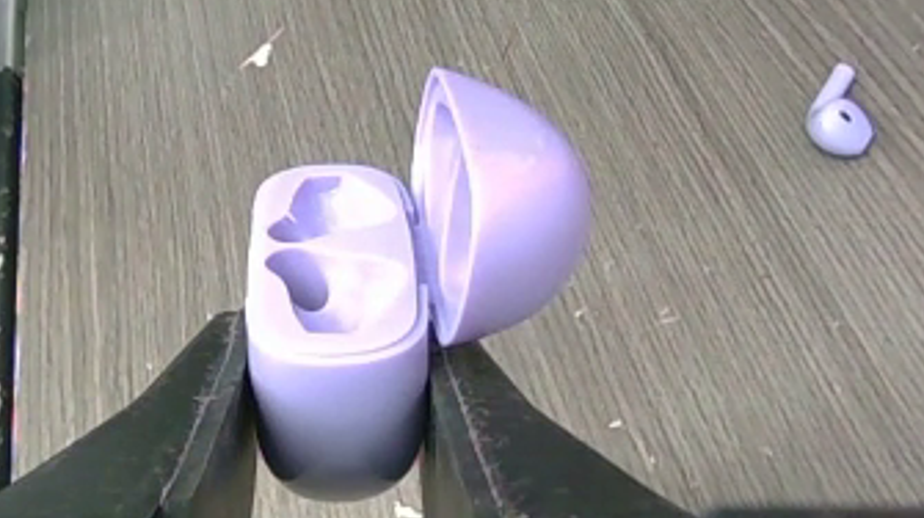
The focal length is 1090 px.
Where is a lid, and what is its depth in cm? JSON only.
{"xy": [500, 185], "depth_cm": 11.3}
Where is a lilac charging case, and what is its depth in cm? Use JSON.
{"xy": [365, 268], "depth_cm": 12.6}
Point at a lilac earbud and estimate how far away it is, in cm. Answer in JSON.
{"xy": [839, 128], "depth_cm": 29.3}
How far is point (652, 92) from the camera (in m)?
0.33
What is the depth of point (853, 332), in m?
0.27
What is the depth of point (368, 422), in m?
0.12
